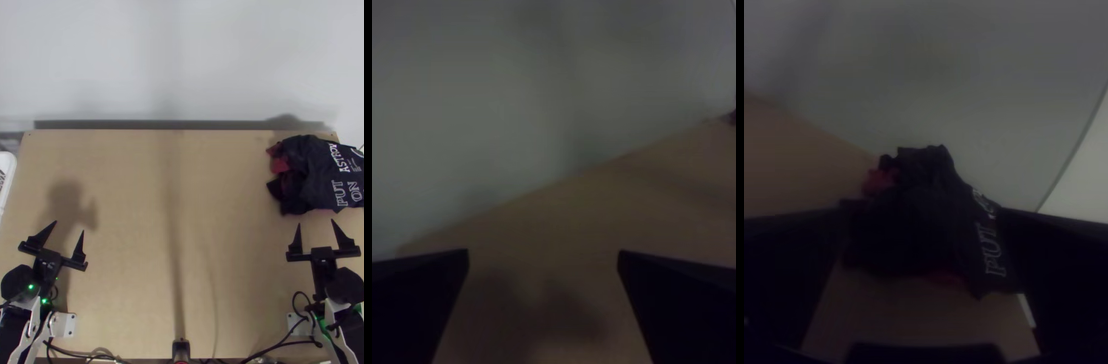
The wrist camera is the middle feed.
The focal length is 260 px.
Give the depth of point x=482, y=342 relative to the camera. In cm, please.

20.2 centimeters

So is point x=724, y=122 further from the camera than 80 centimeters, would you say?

no

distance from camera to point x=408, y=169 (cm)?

57.8 centimeters

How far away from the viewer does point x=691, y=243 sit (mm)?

243 millimeters

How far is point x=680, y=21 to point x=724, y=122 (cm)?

41.6 centimeters

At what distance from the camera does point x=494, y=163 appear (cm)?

64.1 centimeters

